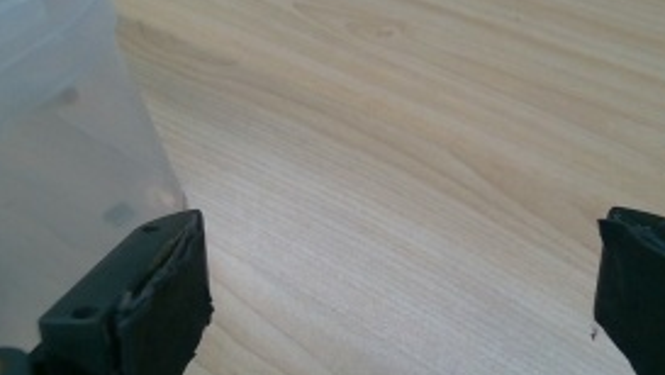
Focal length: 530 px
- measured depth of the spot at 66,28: 14 centimetres
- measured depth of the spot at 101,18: 15 centimetres
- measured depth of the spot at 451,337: 19 centimetres
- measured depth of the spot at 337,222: 22 centimetres
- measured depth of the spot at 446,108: 26 centimetres
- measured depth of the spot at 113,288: 7 centimetres
